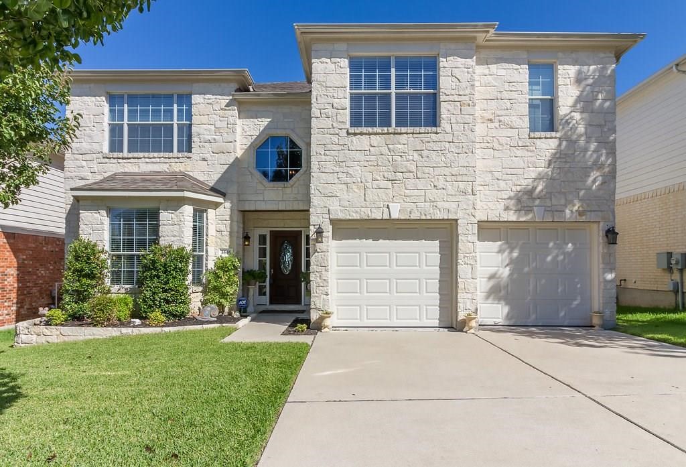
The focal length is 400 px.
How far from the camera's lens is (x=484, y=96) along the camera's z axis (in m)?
8.80

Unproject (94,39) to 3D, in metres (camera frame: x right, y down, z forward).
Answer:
(-2.12, -1.65, 3.39)

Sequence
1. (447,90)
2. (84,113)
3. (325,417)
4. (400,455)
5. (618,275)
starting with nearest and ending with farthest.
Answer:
1. (400,455)
2. (325,417)
3. (447,90)
4. (84,113)
5. (618,275)

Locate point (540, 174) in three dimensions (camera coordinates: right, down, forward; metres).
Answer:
(4.29, -1.28, 8.65)

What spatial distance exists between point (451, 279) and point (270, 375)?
482 centimetres

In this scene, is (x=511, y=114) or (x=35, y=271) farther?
(x=35, y=271)

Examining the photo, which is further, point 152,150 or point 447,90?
point 152,150

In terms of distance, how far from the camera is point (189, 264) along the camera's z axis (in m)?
9.22

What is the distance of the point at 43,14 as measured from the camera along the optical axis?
8.01 feet

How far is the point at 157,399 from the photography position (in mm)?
4309

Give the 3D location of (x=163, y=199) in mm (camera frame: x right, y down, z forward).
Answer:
(-4141, -789, 9180)

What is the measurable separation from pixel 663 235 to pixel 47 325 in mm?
16104

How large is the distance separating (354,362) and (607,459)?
337cm

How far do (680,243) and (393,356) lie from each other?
10.0 m

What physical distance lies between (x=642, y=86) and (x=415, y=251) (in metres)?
9.96

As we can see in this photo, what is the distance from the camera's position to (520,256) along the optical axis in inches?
344

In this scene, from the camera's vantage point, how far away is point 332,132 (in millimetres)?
8500

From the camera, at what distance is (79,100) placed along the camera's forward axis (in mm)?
10203

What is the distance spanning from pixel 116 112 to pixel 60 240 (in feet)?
15.2

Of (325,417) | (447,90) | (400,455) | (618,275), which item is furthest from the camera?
(618,275)

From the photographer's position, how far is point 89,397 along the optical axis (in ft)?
14.6

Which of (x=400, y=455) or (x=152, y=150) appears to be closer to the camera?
(x=400, y=455)

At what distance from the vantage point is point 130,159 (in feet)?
33.6
